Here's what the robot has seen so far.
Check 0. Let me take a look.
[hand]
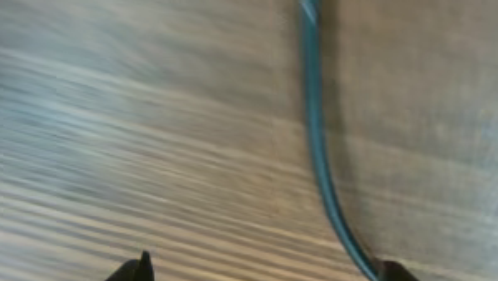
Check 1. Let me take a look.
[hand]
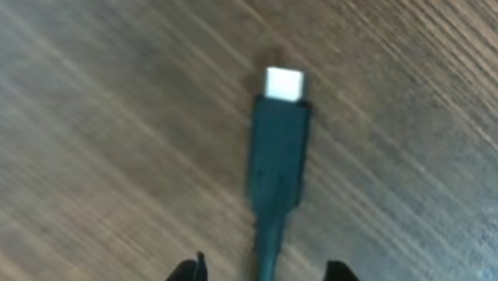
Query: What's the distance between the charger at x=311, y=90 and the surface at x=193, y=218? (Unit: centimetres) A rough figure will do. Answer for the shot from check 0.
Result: Approximately 5 centimetres.
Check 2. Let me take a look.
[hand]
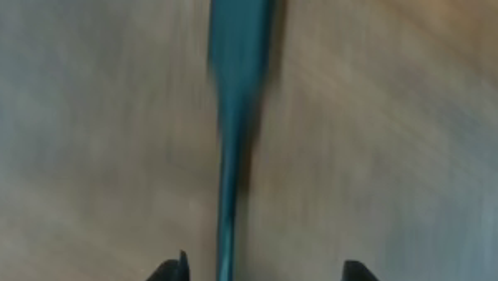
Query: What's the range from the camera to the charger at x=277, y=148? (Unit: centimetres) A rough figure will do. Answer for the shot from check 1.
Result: 12 centimetres.
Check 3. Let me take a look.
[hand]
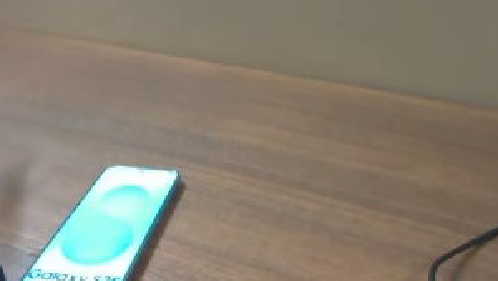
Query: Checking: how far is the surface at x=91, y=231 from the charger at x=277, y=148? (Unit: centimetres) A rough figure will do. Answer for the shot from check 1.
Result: Approximately 5 centimetres.
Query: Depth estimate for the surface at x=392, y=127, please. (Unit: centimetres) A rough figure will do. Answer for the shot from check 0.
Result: About 12 centimetres from the camera.
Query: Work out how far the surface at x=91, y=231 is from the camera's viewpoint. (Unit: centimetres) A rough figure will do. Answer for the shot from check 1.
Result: Roughly 12 centimetres.
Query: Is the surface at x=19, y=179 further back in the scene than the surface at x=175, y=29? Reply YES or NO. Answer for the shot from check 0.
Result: YES
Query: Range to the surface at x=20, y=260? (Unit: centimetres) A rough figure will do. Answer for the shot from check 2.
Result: 13 centimetres or so.
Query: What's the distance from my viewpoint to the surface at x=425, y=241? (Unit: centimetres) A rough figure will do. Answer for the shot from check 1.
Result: Roughly 13 centimetres.
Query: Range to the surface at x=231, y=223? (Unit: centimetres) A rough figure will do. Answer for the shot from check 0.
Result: I'd say 15 centimetres.
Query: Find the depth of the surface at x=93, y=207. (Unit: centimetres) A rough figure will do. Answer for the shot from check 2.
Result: 13 centimetres.
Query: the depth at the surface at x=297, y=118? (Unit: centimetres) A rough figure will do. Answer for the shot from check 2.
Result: The surface at x=297, y=118 sits about 12 centimetres away.
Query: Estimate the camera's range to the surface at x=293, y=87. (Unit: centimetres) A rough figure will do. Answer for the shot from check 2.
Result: The camera is 11 centimetres from the surface at x=293, y=87.
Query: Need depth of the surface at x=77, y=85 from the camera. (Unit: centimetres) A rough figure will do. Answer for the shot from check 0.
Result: Looks like 13 centimetres.
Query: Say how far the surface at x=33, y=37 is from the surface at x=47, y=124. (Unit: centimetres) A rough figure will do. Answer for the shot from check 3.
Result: About 30 centimetres.
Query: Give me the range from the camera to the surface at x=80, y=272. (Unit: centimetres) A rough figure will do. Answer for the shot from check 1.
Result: Around 13 centimetres.
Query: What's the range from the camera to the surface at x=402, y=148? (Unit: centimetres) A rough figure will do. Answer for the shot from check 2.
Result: Close to 12 centimetres.
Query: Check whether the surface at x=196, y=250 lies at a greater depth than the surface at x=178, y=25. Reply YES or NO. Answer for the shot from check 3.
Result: NO
